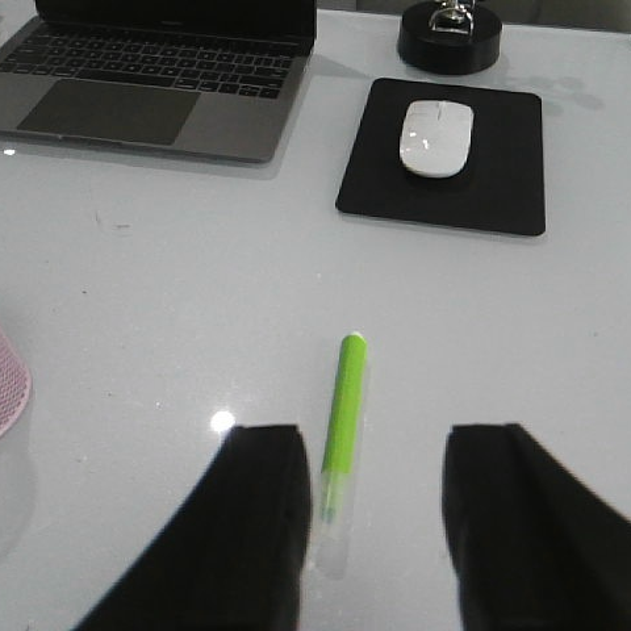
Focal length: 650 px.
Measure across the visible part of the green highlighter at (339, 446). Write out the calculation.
Real size ≈ 12.0 cm
Edge pixels: (329, 525), (354, 333)
Size in pixels = √((354 − 329)² + (525 − 333)²) = 194 px
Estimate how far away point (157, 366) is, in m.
0.41
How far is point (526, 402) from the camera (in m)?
0.40
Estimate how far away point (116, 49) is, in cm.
65.2
